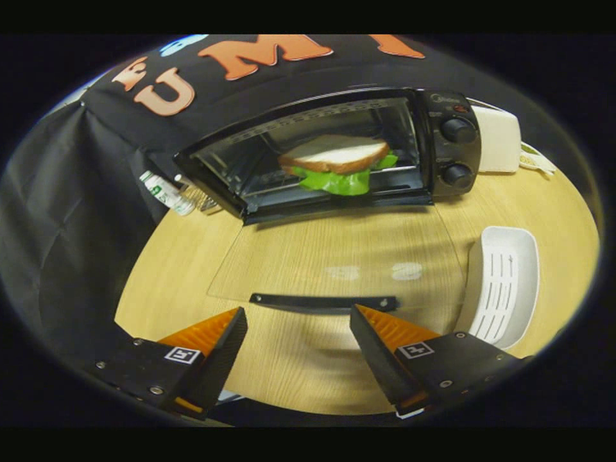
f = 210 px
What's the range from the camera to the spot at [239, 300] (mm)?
297
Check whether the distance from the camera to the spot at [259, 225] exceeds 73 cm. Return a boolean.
false
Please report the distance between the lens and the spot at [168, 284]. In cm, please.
40.8
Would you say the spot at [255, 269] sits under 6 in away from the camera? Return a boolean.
false
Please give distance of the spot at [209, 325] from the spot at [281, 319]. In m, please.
0.163
